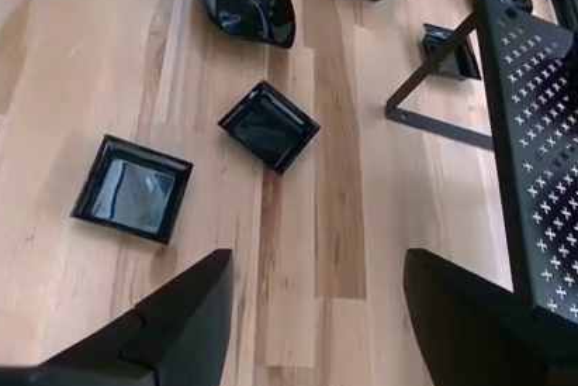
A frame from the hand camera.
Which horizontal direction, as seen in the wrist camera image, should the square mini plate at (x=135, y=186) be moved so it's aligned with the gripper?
right
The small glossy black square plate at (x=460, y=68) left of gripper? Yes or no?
No.
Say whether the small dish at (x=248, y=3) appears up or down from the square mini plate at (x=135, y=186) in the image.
up
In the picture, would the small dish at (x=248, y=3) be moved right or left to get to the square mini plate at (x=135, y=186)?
left
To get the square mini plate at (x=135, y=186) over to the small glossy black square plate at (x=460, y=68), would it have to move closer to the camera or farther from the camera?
farther
